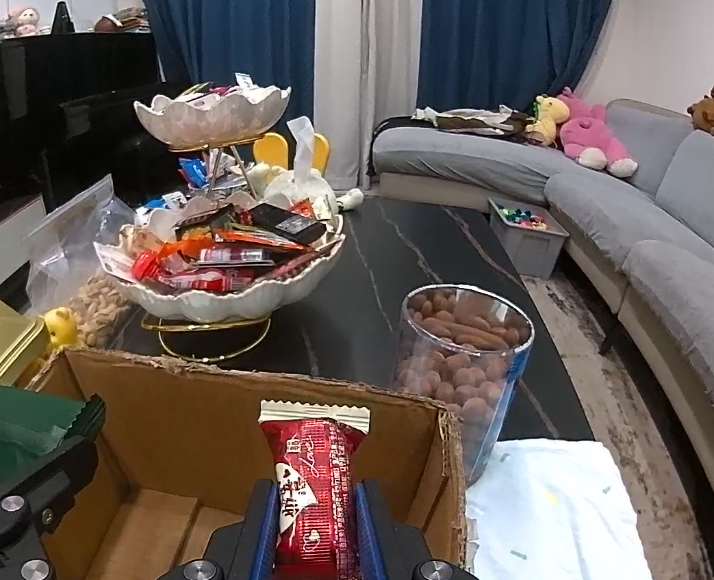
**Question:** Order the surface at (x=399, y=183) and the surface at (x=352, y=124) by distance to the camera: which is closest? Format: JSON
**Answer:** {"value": "surface at (x=399, y=183)"}

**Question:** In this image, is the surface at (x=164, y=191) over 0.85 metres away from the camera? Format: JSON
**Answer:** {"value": true}

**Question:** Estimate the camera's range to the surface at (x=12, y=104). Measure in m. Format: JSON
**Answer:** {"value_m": 1.2}

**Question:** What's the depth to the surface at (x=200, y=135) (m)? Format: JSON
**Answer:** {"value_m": 0.4}

